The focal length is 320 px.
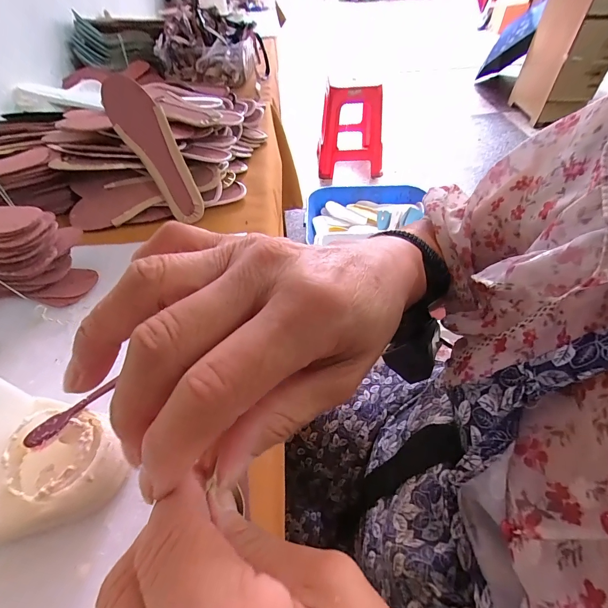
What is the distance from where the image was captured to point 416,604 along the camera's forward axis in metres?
0.203

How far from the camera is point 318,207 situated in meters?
1.431

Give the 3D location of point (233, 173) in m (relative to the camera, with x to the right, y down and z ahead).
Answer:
(-0.121, -0.222, 0.551)

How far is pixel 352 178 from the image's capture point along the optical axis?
1.656 meters

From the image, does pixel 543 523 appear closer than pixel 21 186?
Yes

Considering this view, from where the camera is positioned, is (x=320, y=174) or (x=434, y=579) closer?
(x=434, y=579)

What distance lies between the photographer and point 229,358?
8.8 cm

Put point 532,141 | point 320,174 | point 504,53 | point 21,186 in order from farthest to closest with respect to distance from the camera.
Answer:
point 504,53
point 320,174
point 21,186
point 532,141

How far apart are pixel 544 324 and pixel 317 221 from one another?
1.202 m

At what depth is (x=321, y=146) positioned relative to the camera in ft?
4.918

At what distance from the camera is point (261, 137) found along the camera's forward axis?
2.112 ft

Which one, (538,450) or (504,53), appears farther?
(504,53)

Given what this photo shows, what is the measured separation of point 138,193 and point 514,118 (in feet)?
6.827

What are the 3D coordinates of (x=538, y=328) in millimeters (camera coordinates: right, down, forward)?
(140, 15, 193)

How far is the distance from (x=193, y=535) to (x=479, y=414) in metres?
0.186

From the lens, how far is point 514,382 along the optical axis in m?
0.187

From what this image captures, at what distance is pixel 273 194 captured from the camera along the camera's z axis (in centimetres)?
56.4

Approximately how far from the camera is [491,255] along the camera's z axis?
0.239 meters

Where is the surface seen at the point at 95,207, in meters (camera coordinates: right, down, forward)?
(-0.331, -0.154, 0.513)

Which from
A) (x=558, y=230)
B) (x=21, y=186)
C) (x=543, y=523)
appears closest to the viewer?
(x=543, y=523)

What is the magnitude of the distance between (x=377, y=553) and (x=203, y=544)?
255 millimetres

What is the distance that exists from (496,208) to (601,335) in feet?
0.388

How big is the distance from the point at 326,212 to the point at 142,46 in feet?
2.620
